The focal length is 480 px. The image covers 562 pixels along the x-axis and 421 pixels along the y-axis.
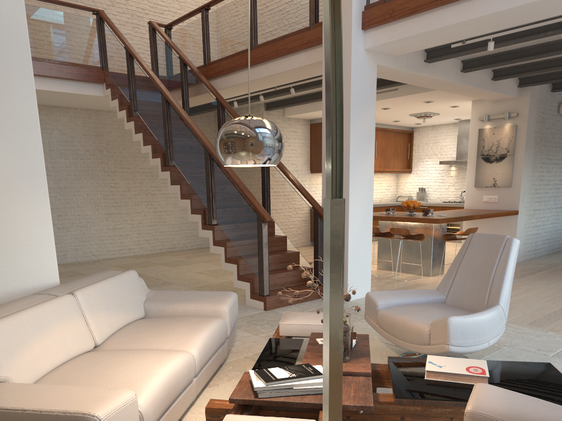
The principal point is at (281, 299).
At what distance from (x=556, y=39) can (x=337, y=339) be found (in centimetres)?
686

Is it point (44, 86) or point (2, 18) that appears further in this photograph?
point (44, 86)

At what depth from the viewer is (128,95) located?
23.8 ft

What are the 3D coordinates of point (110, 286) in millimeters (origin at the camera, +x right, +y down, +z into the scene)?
(-1241, -96, 3472)

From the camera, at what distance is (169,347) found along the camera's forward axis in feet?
10.1

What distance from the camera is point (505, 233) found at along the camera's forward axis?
8.42 metres

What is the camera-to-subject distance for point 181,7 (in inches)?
390

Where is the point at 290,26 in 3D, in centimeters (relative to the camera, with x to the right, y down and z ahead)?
(12, -352, 616)

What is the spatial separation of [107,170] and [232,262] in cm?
505

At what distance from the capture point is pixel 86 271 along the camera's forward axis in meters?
8.28

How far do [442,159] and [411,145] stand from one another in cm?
97

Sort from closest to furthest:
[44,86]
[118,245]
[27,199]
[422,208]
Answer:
[27,199], [44,86], [118,245], [422,208]

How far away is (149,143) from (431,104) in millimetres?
5239

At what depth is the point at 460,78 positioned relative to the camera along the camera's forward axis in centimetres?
668

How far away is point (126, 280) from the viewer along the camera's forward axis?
3712 millimetres

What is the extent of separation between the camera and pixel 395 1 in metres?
4.90

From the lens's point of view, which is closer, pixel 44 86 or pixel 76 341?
pixel 76 341

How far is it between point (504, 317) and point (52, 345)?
122 inches

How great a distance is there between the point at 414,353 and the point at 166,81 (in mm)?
6599

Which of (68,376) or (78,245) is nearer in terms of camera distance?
(68,376)

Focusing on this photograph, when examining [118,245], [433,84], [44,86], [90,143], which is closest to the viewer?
[433,84]

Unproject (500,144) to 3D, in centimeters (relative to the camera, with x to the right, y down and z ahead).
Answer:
(377, -266, 822)

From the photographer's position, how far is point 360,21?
5.22 m
